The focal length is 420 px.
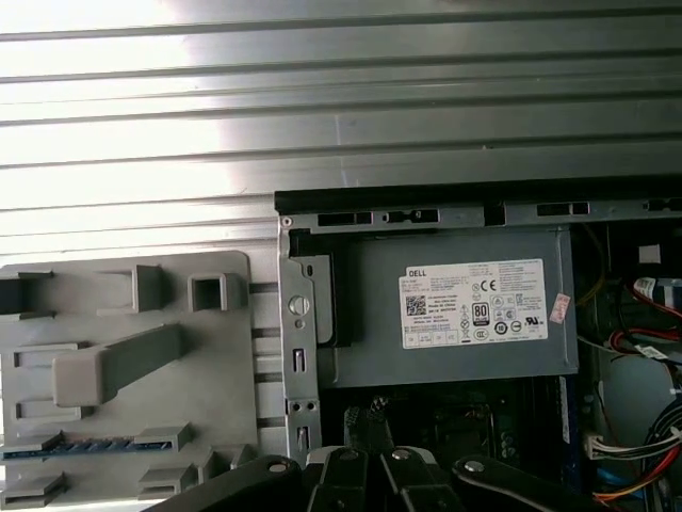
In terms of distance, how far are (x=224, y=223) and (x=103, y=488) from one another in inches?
9.92

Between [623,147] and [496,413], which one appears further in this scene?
[623,147]

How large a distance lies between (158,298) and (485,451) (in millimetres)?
308

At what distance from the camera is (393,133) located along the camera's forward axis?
381 millimetres

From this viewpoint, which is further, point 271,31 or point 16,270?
point 271,31

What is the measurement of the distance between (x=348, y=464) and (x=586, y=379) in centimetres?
34.0

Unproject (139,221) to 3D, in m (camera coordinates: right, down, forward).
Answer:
(-0.179, -0.036, 0.376)

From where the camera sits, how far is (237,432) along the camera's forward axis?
36.6 centimetres

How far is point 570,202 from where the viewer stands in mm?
214

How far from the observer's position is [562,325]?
222 millimetres

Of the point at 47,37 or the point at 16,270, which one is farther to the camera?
the point at 47,37

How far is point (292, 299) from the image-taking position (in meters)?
0.206

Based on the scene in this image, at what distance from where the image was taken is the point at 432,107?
38.3 centimetres

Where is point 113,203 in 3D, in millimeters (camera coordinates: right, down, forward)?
(-202, -52, 376)

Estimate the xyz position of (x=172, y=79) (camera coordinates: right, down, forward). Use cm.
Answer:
(-15.1, -16.5, 37.9)

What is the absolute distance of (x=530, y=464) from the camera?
14.11 inches

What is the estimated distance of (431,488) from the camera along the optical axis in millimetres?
91

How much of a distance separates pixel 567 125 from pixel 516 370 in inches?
10.67

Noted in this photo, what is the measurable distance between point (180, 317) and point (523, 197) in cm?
29.0

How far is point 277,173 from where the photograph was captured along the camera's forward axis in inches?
14.91

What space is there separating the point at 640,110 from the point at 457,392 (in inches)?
12.16
